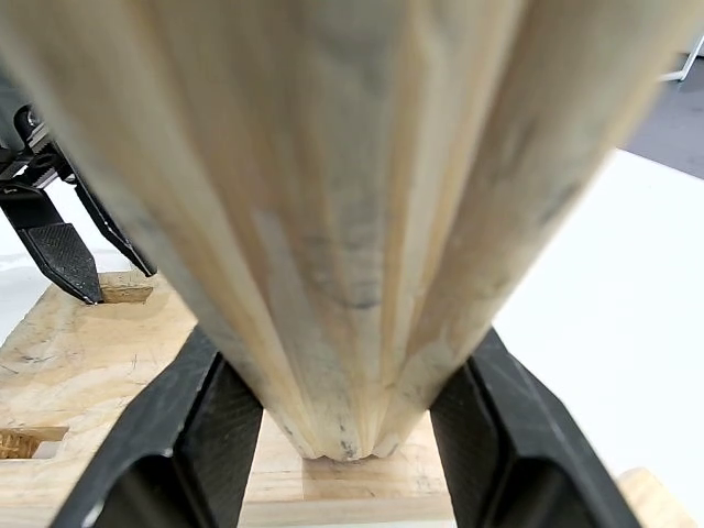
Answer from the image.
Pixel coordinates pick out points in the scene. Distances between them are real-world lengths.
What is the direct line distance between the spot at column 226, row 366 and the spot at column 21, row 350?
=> 0.172 m
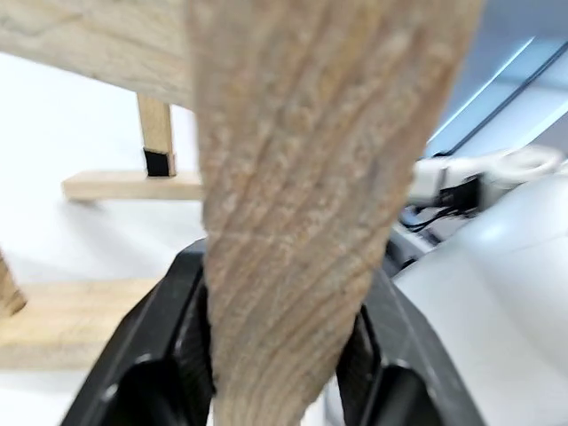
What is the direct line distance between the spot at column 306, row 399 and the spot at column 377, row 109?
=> 0.067 m
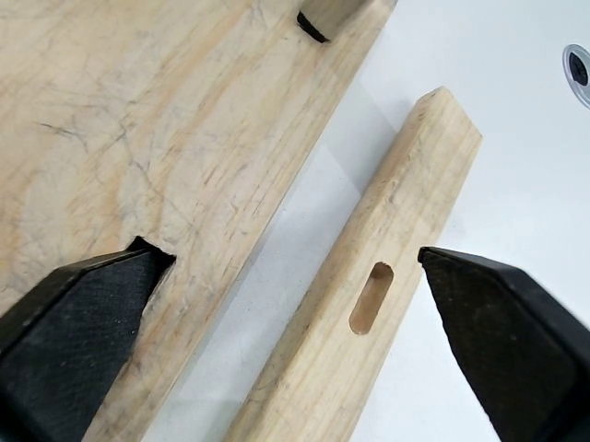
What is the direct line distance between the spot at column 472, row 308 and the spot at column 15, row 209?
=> 0.138 m
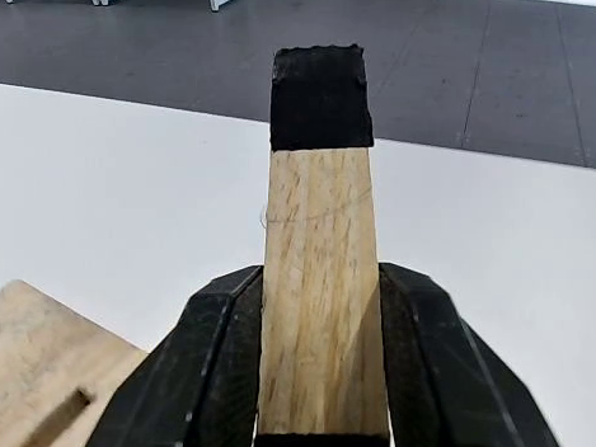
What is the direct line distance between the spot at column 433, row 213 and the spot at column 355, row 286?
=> 0.244 m
